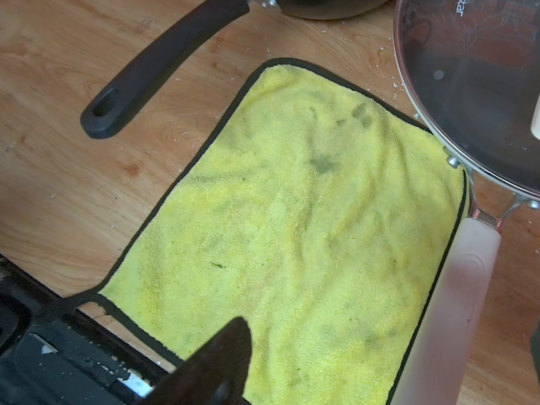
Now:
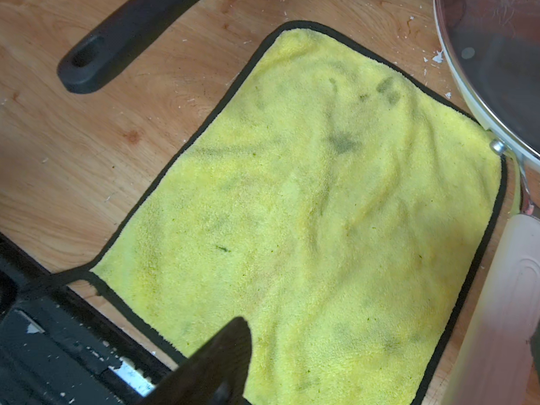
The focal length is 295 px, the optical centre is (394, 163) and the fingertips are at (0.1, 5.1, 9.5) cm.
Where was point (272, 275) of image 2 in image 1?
[263, 286]
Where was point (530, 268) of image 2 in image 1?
[473, 261]
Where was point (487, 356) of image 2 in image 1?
[435, 342]
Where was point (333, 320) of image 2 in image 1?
[319, 322]
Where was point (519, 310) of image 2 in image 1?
[463, 299]
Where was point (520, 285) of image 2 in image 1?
[465, 277]
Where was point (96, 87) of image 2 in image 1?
[114, 132]
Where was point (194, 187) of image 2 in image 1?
[191, 212]
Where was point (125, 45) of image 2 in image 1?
[137, 94]
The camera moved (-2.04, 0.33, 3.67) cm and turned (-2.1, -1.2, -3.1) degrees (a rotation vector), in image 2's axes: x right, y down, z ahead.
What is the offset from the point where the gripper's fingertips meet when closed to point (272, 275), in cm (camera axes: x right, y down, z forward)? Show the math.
Match in image 1: (263, 286)
Lens distortion: small
Without the rotation = (263, 286) rotated by (2.1, 1.2, 3.1) degrees = (266, 266)
Disparity in y = 266 - 275 = -9 px, too small to triangulate
Estimated depth: about 24.7 cm
Right of the camera: about -10.2 cm
Down from the camera: about 8.7 cm
From the fingertips = (right, down, depth) - fingertips = (-10.2, 8.7, 24.7) - (0.1, 5.1, 9.5) = (-10.3, 3.6, 15.2) cm
Between the fingers? no
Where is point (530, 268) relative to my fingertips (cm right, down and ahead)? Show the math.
Match in image 1: (473, 261)
Lens distortion: small
Without the rotation = (473, 261) rotated by (2.1, 1.2, 3.1) degrees = (474, 254)
Disparity in x = 474 - 530 = -56 px
Pixels from centre = 474 - 394 = 80 px
Depth = (focal length * move right - pixels from centre * move ahead) / disparity = (295 * (-2.04) - 80 * 3.67) / (-56) = (-601.8 - 293.6) / (-56) = -895.4 / (-56) = 16.0 cm
Right of the camera: about 7.4 cm
Down from the camera: about 5.3 cm
From the fingertips = (right, down, depth) - fingertips = (7.4, 5.3, 16.0) - (0.1, 5.1, 9.5) = (7.3, 0.2, 6.5) cm
Between the fingers? no
